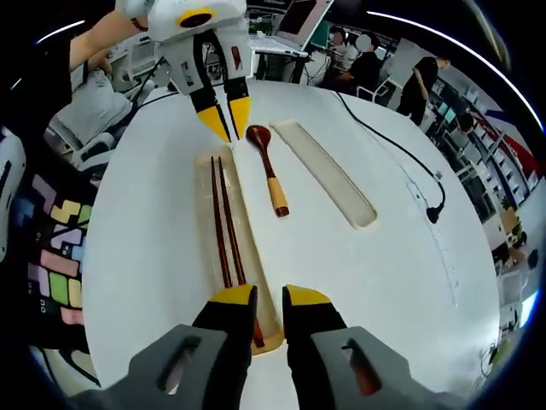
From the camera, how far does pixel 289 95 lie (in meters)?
0.42

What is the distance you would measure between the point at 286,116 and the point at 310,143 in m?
0.09

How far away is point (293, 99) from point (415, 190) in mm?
371

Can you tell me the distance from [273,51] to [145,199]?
475 mm

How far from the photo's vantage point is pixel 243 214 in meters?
0.20

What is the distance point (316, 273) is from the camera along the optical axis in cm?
17.8

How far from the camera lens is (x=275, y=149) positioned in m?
0.27

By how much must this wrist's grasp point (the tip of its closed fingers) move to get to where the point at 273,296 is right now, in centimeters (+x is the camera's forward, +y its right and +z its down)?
(3.0, -0.9, 3.4)

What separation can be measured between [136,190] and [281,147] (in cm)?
22.8

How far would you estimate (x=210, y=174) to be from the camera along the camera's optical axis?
0.736 feet

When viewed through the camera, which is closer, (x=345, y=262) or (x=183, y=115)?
(x=345, y=262)

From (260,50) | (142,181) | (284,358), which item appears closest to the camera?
(284,358)

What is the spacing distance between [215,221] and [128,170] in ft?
0.56

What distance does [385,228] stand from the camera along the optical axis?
0.23 m

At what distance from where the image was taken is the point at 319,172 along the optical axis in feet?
0.86

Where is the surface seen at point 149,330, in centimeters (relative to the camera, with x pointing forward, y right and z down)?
(11.2, -11.7, 12.1)

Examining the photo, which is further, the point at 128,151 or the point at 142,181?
the point at 128,151

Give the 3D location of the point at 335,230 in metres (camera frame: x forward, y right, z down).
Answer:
(0.213, 0.080, 0.032)

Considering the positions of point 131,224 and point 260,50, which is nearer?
point 131,224

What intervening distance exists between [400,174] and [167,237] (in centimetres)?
43.8

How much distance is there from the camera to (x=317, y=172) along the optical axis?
10.38 inches

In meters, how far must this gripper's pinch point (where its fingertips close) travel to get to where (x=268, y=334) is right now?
0.07

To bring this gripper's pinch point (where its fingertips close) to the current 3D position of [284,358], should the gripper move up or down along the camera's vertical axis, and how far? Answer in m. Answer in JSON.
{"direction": "down", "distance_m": 0.090}

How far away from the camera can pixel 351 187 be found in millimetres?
260

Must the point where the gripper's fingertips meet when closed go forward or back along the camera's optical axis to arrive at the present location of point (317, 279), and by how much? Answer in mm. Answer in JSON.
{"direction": "forward", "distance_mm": 47}

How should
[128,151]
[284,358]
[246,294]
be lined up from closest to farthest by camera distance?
[246,294], [284,358], [128,151]

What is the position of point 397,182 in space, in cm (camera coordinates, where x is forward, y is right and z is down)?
(30.1, 25.7, -4.4)
